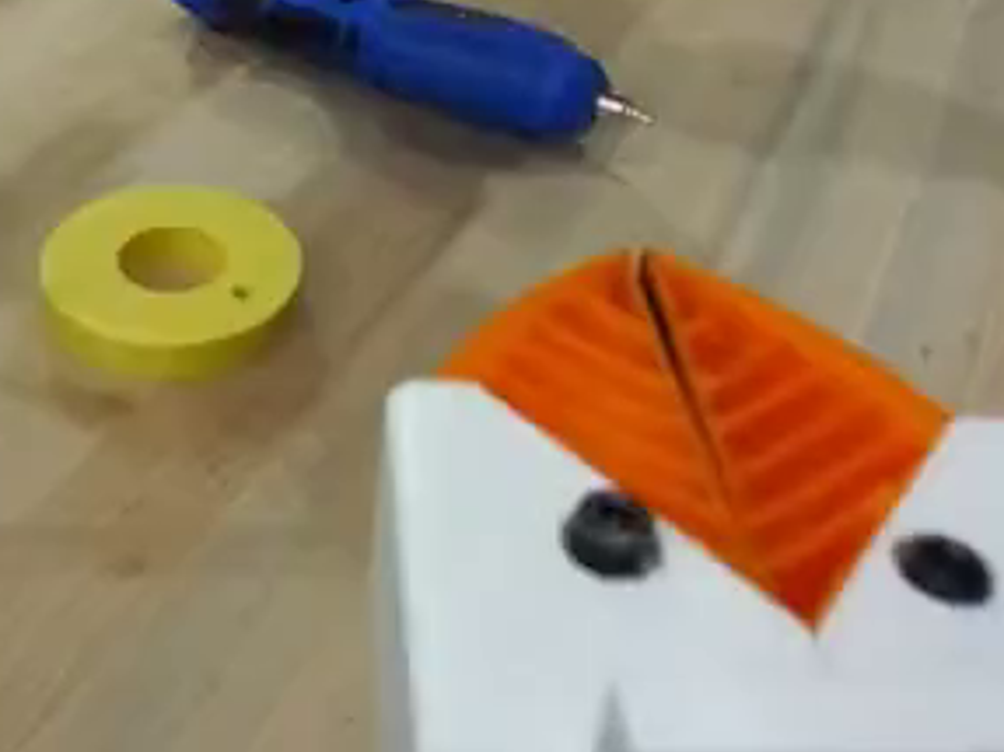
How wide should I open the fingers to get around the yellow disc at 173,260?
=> 8.4 cm
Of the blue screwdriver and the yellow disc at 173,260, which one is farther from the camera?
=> the blue screwdriver
